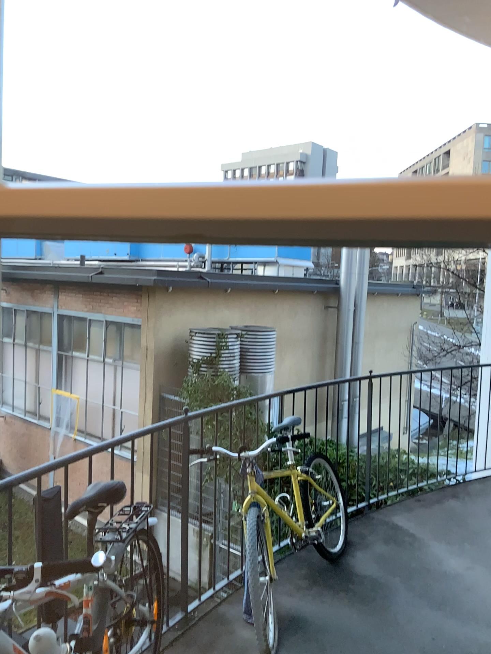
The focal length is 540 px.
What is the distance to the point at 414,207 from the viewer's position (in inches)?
9.8

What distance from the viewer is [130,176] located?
108 centimetres

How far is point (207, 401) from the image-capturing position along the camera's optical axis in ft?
5.15

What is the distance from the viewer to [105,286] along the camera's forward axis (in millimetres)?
1017

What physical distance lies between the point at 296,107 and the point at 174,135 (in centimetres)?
113

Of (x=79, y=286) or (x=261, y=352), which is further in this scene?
(x=261, y=352)

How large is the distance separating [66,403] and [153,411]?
397 mm

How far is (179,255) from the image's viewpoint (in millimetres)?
1369

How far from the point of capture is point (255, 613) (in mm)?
2064

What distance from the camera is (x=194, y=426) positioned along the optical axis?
1.50 metres

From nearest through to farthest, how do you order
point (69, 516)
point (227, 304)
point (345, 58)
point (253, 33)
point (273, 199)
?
point (273, 199), point (69, 516), point (227, 304), point (253, 33), point (345, 58)

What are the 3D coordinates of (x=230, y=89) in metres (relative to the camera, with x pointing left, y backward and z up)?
(0.04, -1.59, 0.67)

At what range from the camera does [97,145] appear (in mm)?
940

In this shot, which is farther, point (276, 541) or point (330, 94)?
point (330, 94)

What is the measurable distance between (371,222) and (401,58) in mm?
4607

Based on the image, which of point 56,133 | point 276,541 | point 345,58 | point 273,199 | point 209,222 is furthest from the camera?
point 345,58

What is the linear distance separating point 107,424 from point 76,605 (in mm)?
316

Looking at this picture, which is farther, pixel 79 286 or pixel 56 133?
pixel 79 286

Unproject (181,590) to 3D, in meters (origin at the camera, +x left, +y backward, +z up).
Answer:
(0.17, -1.49, -0.74)

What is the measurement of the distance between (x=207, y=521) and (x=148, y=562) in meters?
0.38

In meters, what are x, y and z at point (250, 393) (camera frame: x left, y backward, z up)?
(-0.02, -1.88, -0.25)

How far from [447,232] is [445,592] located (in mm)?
620

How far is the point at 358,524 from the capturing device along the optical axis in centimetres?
81
